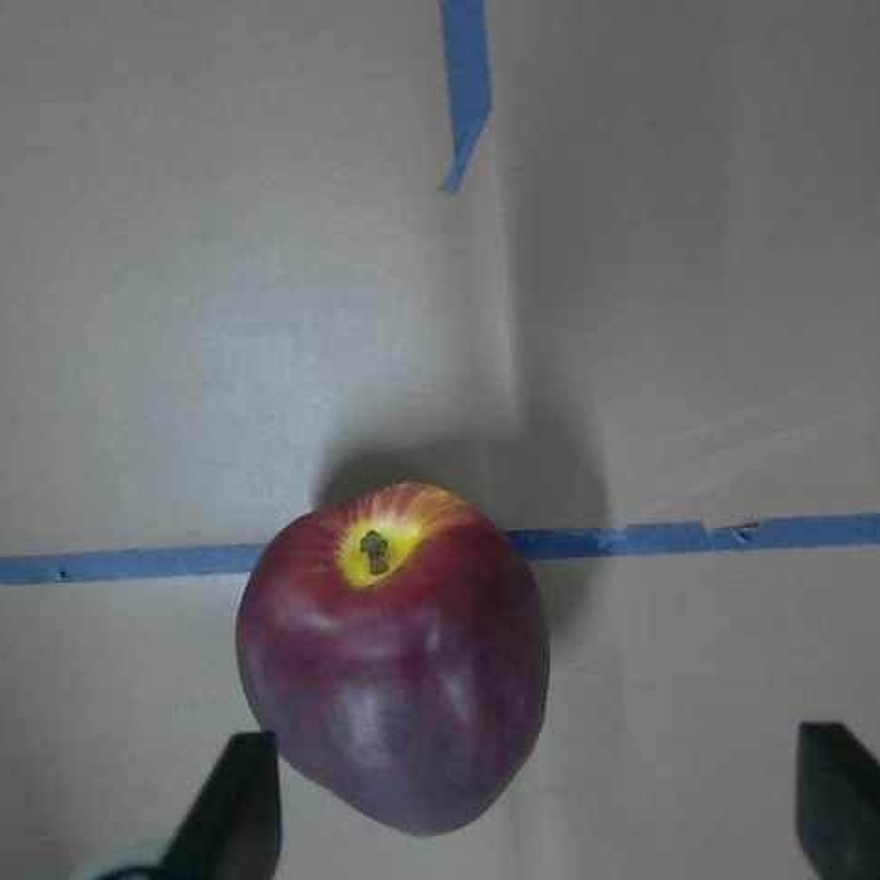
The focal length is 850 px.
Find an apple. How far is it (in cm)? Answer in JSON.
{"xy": [395, 624], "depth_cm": 18.3}
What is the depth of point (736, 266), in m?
0.207
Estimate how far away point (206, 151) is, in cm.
20.8
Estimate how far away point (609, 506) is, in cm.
23.5
